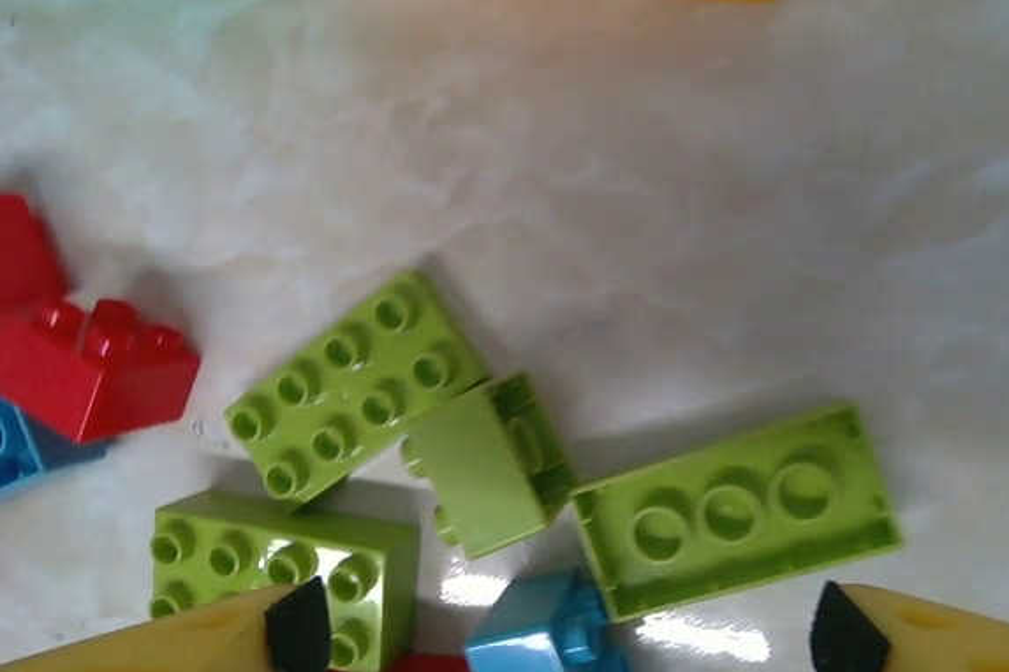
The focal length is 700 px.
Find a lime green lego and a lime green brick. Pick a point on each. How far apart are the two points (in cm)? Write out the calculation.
Lime green lego: pixel (780, 500), depth ≈ 14.8 cm
Lime green brick: pixel (393, 359), depth ≈ 16.3 cm
Gap across the image ≈ 9.2 cm
Depth gap = 16.3 − 14.8 = 1.5 cm
Total distance = √(gap across the image² + depth gap²) = √(9.2² + 1.5²) = 9.3 cm
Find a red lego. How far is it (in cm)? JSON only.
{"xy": [103, 375], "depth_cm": 15.8}
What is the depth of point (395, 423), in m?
0.164
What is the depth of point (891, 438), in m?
0.151
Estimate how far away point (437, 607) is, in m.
0.178
